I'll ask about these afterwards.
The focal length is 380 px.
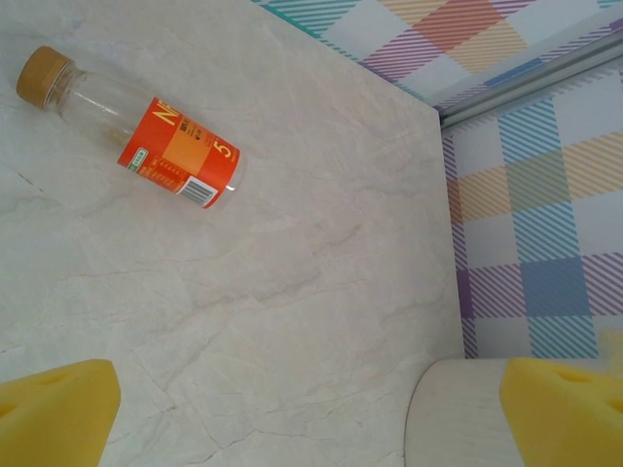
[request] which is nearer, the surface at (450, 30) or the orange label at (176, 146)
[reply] the orange label at (176, 146)
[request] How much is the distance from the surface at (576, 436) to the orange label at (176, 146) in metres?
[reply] 0.27 m
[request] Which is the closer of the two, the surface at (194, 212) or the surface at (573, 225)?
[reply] the surface at (194, 212)
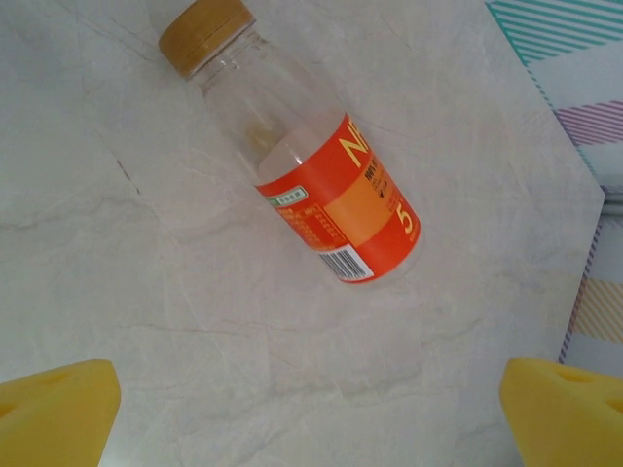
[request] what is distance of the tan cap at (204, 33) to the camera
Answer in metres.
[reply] 0.15 m
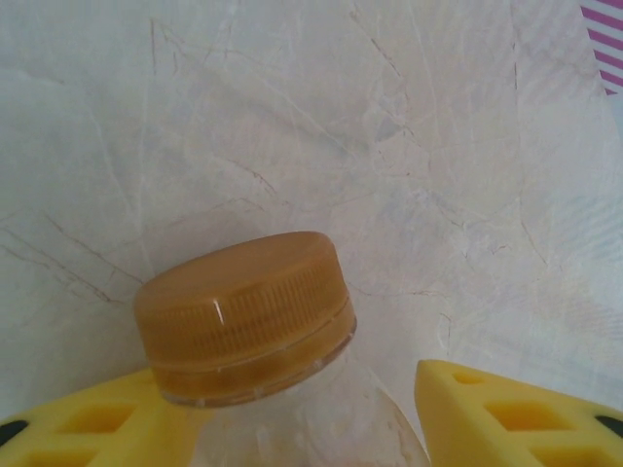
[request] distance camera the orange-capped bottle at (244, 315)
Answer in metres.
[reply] 0.06 m
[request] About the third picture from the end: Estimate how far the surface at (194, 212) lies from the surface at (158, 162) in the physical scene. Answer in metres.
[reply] 0.07 m
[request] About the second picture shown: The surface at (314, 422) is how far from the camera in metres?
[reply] 0.26 m
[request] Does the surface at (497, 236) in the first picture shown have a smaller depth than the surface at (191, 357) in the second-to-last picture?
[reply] no
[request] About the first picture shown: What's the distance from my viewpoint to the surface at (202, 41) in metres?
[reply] 0.38 m
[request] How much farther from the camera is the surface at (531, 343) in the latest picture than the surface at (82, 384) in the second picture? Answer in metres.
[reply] 0.10 m
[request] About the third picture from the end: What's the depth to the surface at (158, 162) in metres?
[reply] 0.28 m
